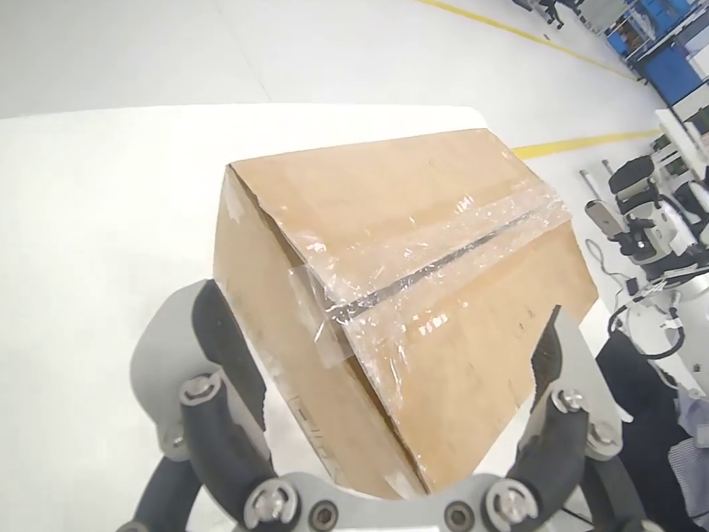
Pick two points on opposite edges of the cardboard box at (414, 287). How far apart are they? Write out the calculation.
Real size ~ 23.2 cm
Edges: (337, 147), (497, 437)
Size in pixels = sqrt((497 - 337)**2 + (437 - 147)**2) = 331 px
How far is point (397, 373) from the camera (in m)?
0.182
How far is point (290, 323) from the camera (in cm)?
21.2
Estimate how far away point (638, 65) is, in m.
5.497
